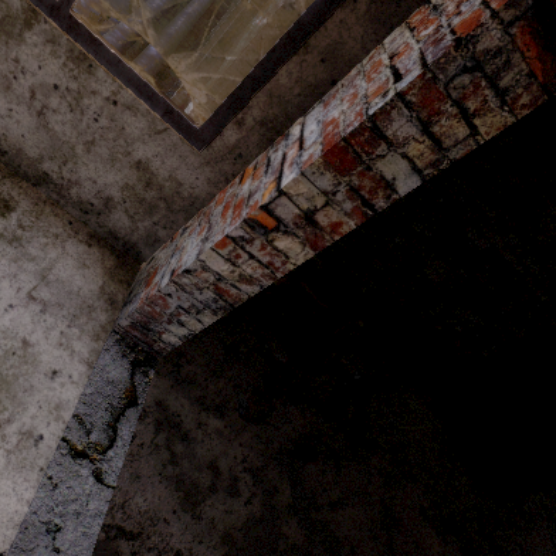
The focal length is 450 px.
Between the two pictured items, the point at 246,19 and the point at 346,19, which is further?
the point at 246,19

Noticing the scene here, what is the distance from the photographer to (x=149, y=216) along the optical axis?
7.77ft

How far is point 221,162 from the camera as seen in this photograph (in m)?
2.14

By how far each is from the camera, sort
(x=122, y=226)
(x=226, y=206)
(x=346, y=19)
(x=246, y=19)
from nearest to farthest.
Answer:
(x=346, y=19), (x=226, y=206), (x=122, y=226), (x=246, y=19)

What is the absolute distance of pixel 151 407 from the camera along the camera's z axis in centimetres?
215

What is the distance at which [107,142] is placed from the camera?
2102 millimetres

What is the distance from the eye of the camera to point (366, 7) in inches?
67.6

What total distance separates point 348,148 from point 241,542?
1.87 m

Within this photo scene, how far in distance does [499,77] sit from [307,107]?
0.78 meters

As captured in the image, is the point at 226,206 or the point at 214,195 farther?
the point at 214,195

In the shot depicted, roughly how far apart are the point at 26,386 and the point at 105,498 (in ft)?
1.88

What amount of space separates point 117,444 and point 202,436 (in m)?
0.51

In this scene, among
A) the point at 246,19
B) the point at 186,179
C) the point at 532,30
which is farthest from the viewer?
the point at 246,19

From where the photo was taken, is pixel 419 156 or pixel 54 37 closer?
pixel 419 156

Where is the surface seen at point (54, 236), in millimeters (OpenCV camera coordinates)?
(-1171, -220, 2235)

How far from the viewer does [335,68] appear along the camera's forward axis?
185 centimetres

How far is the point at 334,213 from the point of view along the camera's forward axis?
1.68m

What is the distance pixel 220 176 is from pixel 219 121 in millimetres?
262

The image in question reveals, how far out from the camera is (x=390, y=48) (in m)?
1.67

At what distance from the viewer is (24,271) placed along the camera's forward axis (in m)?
2.00

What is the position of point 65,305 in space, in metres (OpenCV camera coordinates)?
(-1.04, 0.13, 2.08)

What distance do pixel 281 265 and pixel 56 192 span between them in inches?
52.8

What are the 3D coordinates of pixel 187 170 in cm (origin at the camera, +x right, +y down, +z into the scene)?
(-45, -52, 218)
